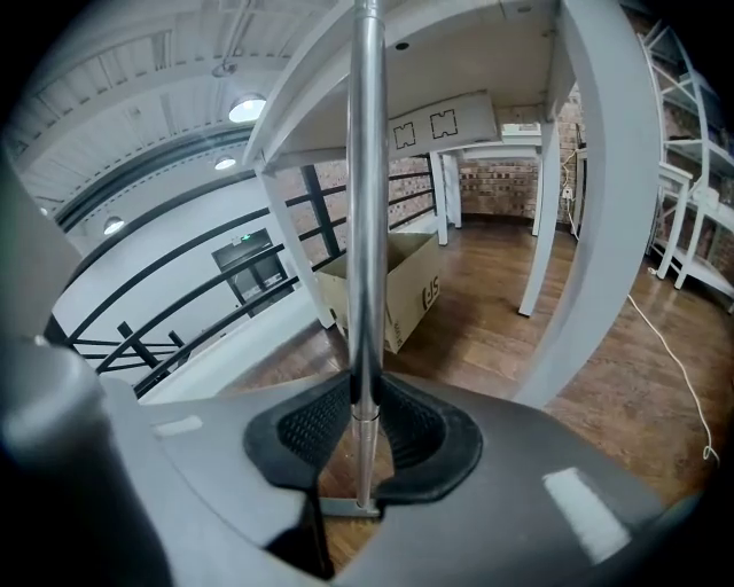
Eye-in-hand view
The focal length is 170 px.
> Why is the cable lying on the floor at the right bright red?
The cable on the floor at the right is white, not red.
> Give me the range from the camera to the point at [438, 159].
The camera is 960mm from the point at [438, 159].
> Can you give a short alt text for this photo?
A wide-angle wrist view of a gripper holding a metal pole, with white tables and a wooden floor beyond.
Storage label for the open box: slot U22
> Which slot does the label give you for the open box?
The label says the open box goes in slot U22.
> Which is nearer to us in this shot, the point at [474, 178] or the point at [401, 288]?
Closer: the point at [401, 288]
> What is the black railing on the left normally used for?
Keeping people from falling
